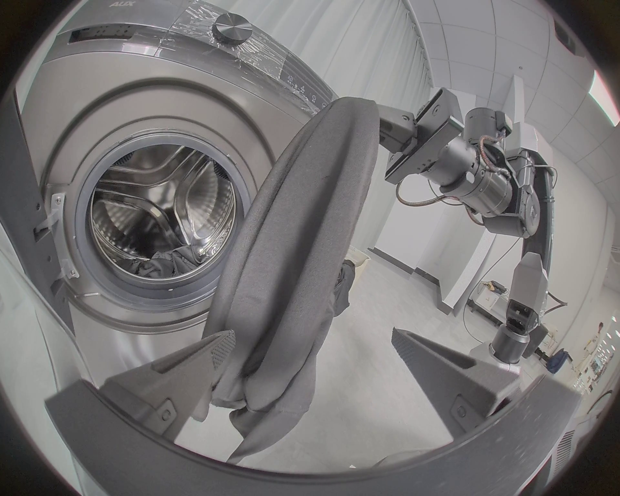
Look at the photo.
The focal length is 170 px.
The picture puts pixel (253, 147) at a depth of 260 mm.
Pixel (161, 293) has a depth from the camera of 272 mm.
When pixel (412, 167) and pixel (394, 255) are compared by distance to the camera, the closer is pixel (412, 167).
